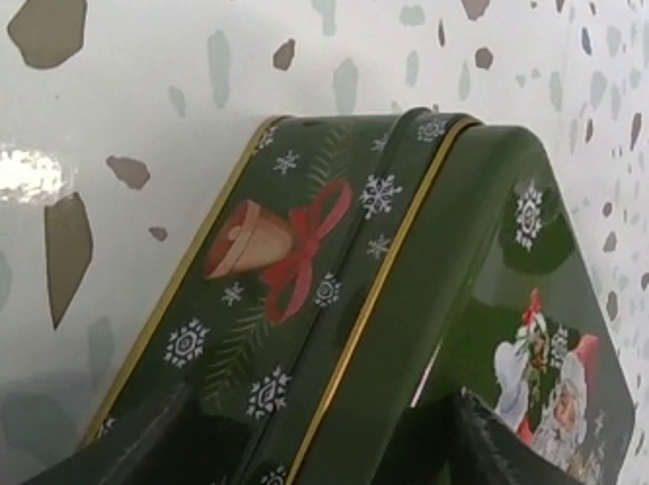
Prompt: Does the green tin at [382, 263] lie on the left-hand or right-hand side of the gripper?
(A) right (B) left
Response: (A)

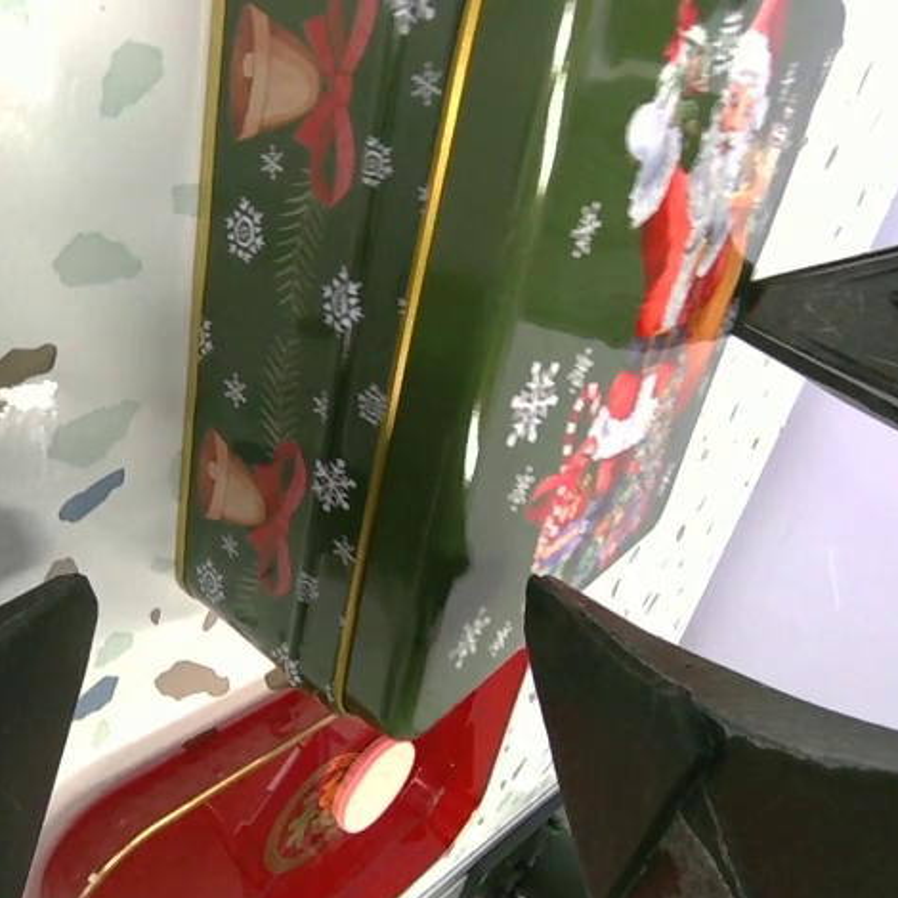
Prompt: Does the green tin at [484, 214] lie on the left-hand or right-hand side of the gripper?
(A) left (B) right
Response: (B)

